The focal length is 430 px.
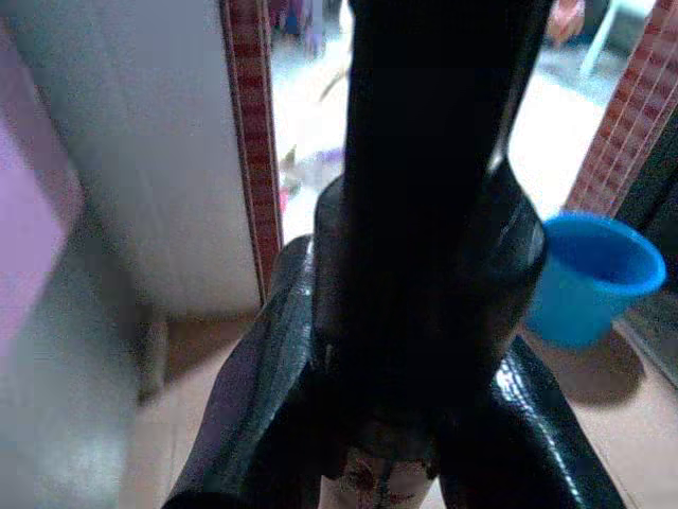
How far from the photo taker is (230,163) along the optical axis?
2.825 ft

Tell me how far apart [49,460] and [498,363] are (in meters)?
0.72

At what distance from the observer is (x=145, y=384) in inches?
35.97

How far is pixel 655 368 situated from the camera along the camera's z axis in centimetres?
103.2

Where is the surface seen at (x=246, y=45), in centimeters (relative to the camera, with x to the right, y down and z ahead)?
(-16.2, -34.4, 70.9)

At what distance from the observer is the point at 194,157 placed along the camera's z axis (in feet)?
2.76

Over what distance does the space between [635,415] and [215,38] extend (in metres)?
1.12

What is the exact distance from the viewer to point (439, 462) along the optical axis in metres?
0.07

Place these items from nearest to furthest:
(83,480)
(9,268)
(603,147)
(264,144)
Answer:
1. (9,268)
2. (83,480)
3. (264,144)
4. (603,147)

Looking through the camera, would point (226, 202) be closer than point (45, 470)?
No

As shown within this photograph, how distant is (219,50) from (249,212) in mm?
340

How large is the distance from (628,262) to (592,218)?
0.451 ft

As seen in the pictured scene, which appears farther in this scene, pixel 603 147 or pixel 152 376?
pixel 603 147

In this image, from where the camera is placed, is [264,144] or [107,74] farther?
[264,144]

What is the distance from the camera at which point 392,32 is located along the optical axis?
47mm

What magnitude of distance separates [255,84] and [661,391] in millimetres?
1098

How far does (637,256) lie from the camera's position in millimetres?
953

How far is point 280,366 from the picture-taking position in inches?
2.36

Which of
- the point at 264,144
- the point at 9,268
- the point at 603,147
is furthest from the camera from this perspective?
the point at 603,147

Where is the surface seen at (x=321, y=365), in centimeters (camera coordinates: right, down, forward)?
(-0.3, 1.6, 6.2)

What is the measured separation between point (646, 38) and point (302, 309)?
1241 millimetres

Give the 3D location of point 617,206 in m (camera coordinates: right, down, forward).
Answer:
(0.688, -0.121, 1.086)

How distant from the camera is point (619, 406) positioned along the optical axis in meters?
0.95
